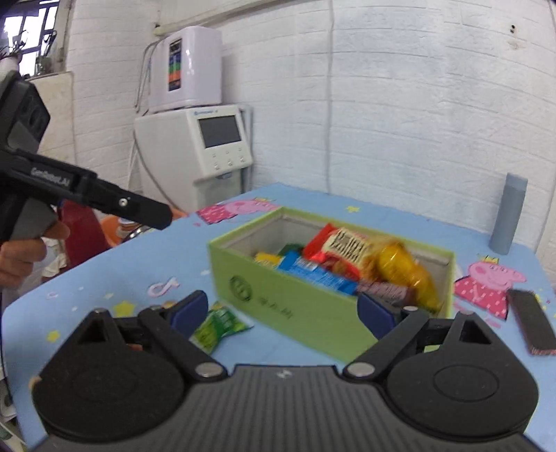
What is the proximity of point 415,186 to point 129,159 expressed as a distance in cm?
111.3

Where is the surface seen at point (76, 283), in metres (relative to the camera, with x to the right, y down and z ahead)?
(-0.381, 0.093, 0.348)

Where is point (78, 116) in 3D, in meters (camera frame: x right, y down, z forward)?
(-0.822, -0.456, 0.693)

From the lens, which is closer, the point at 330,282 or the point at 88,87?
the point at 330,282

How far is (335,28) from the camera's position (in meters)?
0.562

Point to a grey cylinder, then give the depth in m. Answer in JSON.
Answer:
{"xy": [509, 216], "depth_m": 0.421}

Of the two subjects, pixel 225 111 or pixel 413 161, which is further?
pixel 225 111

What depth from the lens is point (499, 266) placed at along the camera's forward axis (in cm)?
40.7

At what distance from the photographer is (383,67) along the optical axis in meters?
0.548

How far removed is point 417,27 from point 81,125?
1.190m

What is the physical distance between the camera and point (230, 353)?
0.862 ft

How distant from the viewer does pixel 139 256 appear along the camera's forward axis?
0.443 meters

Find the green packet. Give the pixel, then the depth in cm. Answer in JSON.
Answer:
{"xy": [219, 326], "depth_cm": 27.8}

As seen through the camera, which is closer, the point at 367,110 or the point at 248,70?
the point at 367,110

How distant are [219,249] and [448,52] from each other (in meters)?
0.685

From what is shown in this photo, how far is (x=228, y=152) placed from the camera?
0.791 meters

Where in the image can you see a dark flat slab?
[532, 324]

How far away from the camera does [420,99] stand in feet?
1.740

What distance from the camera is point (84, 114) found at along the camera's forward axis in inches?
28.15

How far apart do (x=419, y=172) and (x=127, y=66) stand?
3.895 feet
